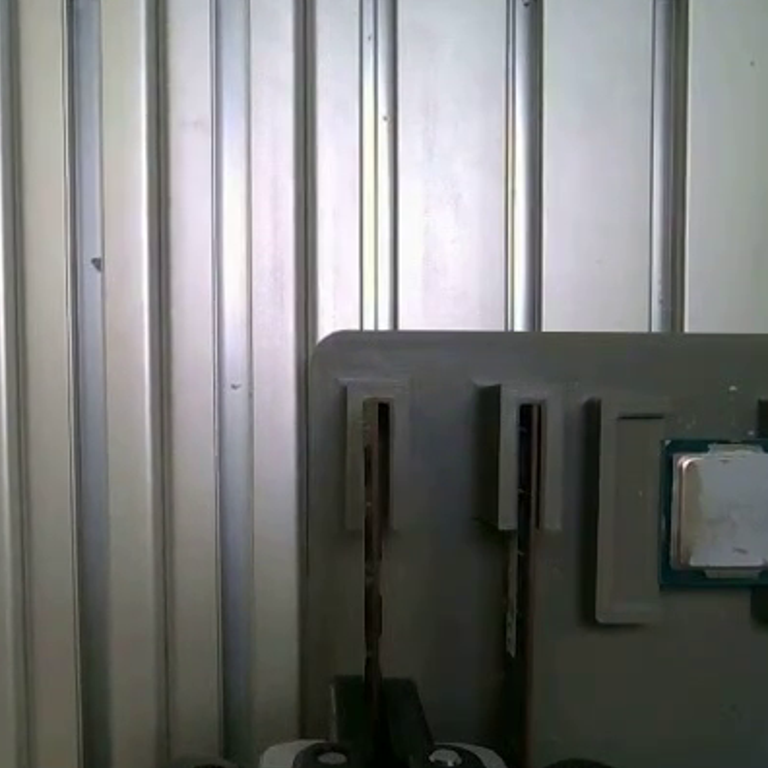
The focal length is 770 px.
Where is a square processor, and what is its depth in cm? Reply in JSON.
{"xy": [732, 532], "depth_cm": 19.0}
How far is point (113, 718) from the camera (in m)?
0.213
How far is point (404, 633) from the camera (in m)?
0.203
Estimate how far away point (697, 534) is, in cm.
19.0
